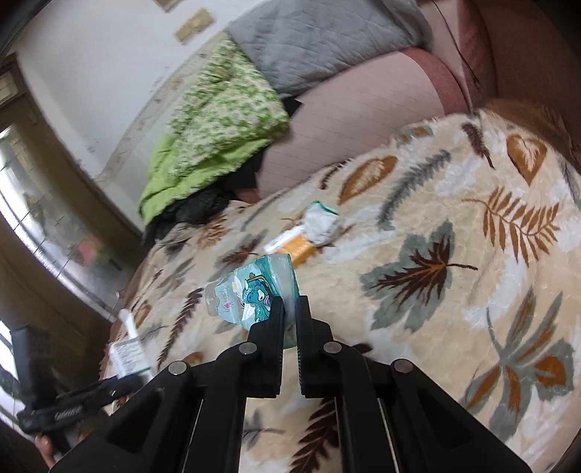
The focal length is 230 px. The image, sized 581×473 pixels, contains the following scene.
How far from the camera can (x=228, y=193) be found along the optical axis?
0.729 meters

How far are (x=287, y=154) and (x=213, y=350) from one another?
521mm

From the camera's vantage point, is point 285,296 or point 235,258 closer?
point 285,296

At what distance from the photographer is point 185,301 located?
497 millimetres

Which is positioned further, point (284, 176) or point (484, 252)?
point (284, 176)

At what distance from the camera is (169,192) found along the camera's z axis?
0.704 m

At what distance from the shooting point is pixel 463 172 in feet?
0.967

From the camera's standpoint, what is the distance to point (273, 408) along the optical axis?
0.216 meters

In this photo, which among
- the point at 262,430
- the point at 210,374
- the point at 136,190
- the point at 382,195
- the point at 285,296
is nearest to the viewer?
the point at 210,374

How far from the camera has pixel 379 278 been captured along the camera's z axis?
0.282 meters

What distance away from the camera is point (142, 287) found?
0.724 m

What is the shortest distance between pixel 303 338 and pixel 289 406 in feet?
0.665

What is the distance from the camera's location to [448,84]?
1.338 ft

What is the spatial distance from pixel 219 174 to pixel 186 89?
0.490 meters

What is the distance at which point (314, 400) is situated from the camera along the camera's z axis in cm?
20.2

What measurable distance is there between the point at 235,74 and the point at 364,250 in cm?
66.6

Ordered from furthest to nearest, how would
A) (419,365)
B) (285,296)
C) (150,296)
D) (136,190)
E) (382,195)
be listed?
1. (136,190)
2. (150,296)
3. (382,195)
4. (419,365)
5. (285,296)

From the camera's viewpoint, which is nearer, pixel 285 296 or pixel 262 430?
pixel 285 296

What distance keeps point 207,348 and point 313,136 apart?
561mm

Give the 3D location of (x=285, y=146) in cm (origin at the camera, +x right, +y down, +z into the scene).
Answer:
(-1.3, -25.3, 60.7)

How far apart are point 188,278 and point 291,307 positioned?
1.779ft

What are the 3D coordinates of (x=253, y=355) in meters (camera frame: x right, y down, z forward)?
(-0.013, 0.042, 0.073)

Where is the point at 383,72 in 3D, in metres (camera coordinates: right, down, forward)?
(0.257, -0.459, 0.477)
